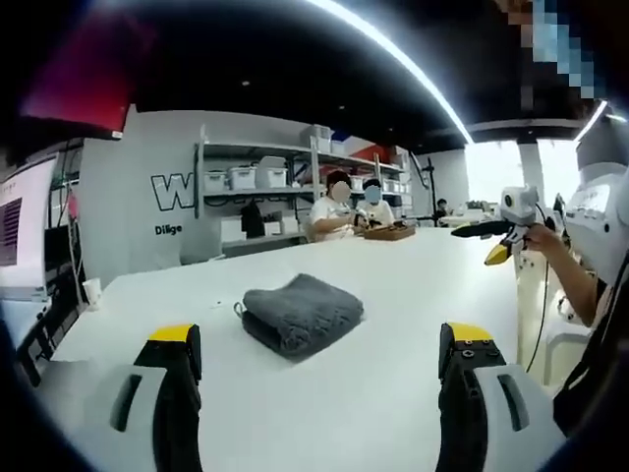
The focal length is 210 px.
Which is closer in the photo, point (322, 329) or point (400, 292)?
point (322, 329)

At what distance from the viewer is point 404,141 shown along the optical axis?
429.3 cm

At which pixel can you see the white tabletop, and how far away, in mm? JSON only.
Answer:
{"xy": [392, 295], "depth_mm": 469}

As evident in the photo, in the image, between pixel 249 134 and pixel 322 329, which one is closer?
pixel 322 329

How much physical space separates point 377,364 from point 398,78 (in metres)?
3.309

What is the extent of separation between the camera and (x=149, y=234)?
2.050 m

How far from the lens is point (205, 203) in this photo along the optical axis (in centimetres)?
251.6

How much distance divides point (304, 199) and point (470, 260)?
9.322 feet

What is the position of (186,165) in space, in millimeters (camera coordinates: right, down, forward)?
(-1798, -963, 2312)

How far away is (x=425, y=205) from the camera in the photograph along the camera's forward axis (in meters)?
4.203

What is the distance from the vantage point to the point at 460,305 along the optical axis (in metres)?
0.355

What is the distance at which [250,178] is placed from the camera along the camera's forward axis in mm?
2273

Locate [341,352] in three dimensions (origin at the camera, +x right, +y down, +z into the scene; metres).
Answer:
(0.035, 0.176, 0.281)

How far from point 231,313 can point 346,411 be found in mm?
341

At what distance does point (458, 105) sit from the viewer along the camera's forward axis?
2.574 metres

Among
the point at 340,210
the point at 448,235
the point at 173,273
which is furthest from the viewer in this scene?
the point at 340,210

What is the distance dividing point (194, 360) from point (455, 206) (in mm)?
5257

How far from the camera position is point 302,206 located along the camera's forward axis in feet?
10.721
